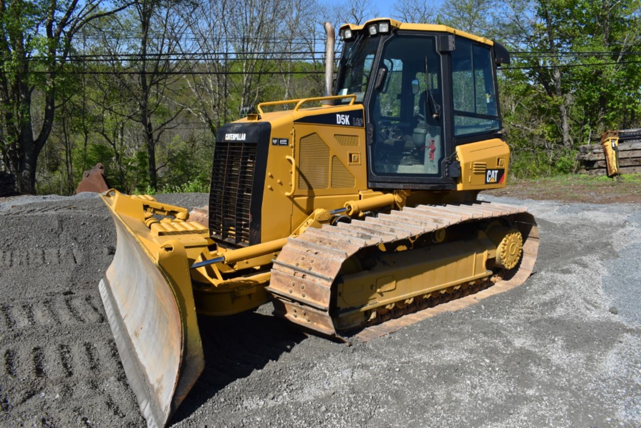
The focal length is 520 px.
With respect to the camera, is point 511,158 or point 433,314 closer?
point 433,314

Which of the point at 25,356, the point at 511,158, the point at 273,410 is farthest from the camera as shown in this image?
the point at 511,158

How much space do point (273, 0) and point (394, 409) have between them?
66.9 feet

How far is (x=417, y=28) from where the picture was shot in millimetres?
5262

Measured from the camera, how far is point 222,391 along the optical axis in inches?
145

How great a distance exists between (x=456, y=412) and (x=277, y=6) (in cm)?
2045

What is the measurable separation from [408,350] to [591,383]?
135 cm

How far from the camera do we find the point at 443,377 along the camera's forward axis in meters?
3.88

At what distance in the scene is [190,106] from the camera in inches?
875

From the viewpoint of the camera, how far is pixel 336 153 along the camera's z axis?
16.6 feet

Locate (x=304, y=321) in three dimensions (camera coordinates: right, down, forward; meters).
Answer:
(-0.13, 0.88, 4.25)

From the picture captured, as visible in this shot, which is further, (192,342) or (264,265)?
(264,265)

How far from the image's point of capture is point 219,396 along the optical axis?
3.63 meters

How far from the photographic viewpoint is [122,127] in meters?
20.5

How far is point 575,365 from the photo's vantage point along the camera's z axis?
13.3 feet

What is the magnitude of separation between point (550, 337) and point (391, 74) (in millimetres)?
2874

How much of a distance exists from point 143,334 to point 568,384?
10.6ft

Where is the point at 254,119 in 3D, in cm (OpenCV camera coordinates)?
(-62, -89, 492)

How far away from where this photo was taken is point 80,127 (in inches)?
770

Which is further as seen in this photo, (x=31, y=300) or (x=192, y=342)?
(x=31, y=300)

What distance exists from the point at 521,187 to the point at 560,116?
934cm

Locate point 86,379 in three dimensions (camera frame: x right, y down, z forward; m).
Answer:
(-1.74, 1.23, 3.87)

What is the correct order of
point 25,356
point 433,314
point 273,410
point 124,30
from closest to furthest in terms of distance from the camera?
point 273,410 < point 25,356 < point 433,314 < point 124,30
